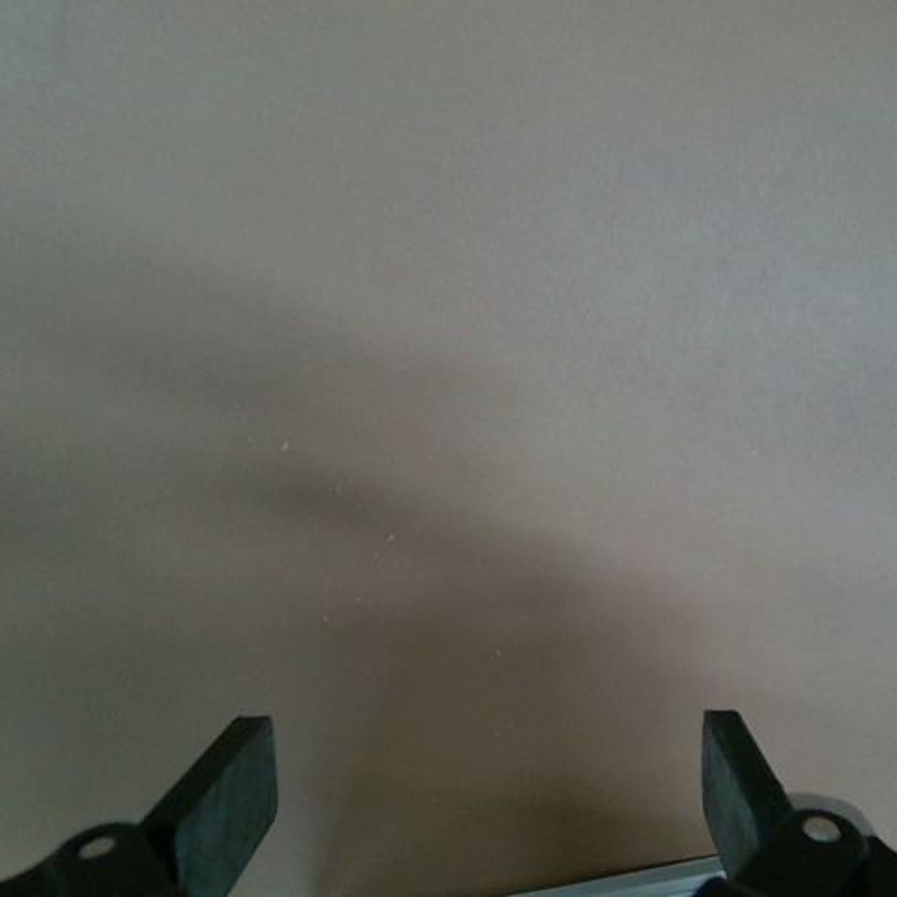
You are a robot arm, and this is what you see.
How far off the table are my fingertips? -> 0.182 m
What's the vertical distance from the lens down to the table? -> 0.330 m
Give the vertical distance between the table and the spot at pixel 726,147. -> 0.000 m
